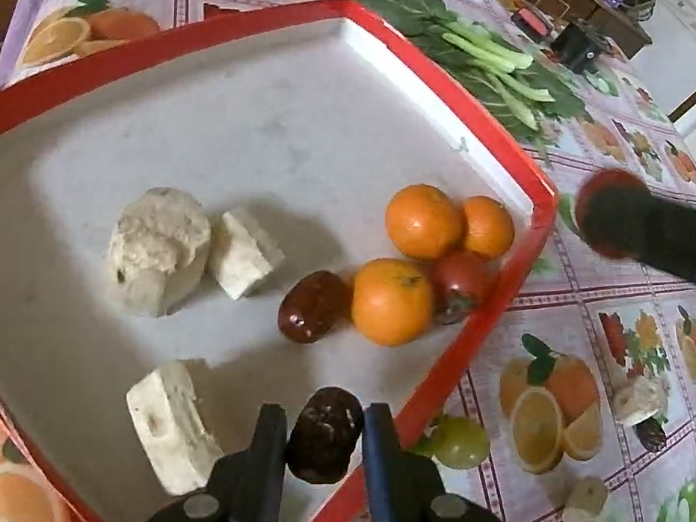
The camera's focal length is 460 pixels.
the small orange near (x=393, y=295) width across = 3.3 cm
est. distance the small orange near (x=393, y=295) to the tray near (x=301, y=113) = 12.5 cm
shallower of the small orange near (x=393, y=295) and the tray = the small orange
